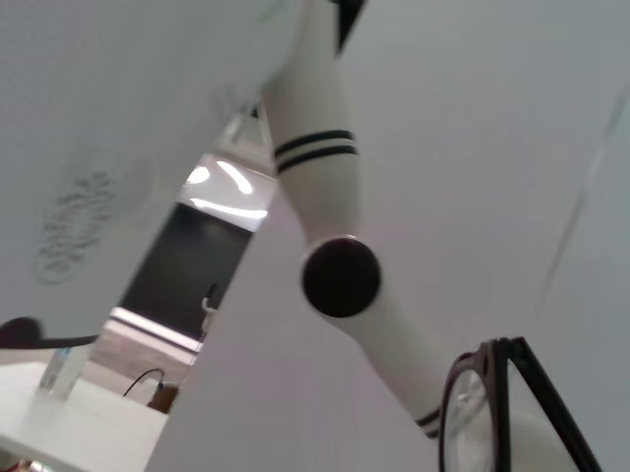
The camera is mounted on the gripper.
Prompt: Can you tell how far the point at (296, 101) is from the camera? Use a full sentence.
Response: The point at (296, 101) sits 46.2 centimetres from the camera.

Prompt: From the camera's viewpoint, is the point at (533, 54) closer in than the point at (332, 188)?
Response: no

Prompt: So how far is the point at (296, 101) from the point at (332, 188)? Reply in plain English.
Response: Straight-line distance, the point at (296, 101) to the point at (332, 188): 7.3 centimetres.

